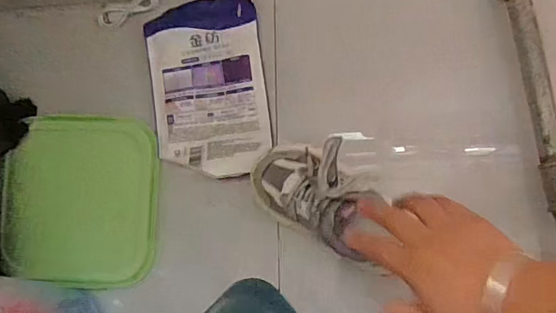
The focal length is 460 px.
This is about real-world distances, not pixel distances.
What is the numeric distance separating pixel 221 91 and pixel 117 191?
0.169 metres

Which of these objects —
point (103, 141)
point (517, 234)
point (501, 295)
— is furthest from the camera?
point (103, 141)

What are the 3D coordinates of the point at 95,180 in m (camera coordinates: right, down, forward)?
(-0.209, 0.030, 0.550)

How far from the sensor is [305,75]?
1.847ft

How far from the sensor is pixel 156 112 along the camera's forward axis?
562mm

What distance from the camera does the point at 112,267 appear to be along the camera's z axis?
1.765 ft

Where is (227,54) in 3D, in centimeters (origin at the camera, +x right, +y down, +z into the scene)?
(-5.8, -11.8, 56.1)

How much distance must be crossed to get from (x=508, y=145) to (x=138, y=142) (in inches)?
16.90

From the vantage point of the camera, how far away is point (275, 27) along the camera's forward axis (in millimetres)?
565

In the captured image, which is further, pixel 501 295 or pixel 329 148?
pixel 329 148

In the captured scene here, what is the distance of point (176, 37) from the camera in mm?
570

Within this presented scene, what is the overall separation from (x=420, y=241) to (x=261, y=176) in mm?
200

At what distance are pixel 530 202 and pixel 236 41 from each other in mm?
390

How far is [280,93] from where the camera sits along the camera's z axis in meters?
0.556

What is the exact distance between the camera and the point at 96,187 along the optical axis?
550 millimetres

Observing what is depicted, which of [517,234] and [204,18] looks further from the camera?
[204,18]

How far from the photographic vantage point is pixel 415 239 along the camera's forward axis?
346 millimetres

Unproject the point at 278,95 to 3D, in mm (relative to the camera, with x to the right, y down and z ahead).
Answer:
(3, -71, 556)

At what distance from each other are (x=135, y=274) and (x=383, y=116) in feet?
1.145

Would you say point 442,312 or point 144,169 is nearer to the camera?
point 442,312

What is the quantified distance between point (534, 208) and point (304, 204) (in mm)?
270

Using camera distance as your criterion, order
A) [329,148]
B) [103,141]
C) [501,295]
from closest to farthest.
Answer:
[501,295] → [329,148] → [103,141]

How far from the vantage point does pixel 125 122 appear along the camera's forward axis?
0.560 meters
